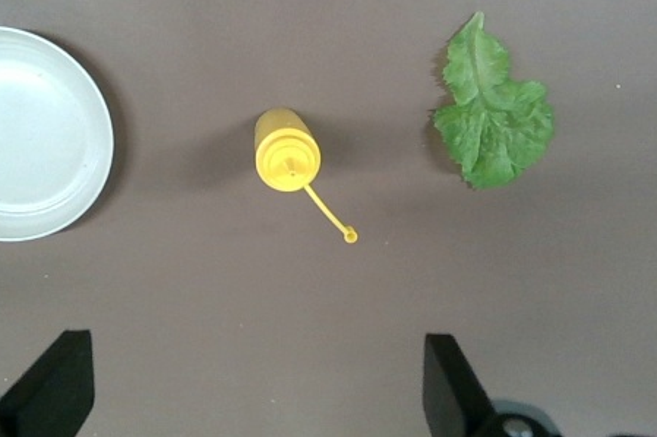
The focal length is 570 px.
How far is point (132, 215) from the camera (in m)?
0.556
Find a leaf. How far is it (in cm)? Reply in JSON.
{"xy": [496, 130], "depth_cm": 55.5}
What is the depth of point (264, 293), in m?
0.583
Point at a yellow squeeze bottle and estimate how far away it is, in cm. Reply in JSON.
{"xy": [286, 146], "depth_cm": 40.5}
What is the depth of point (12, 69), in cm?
51.4
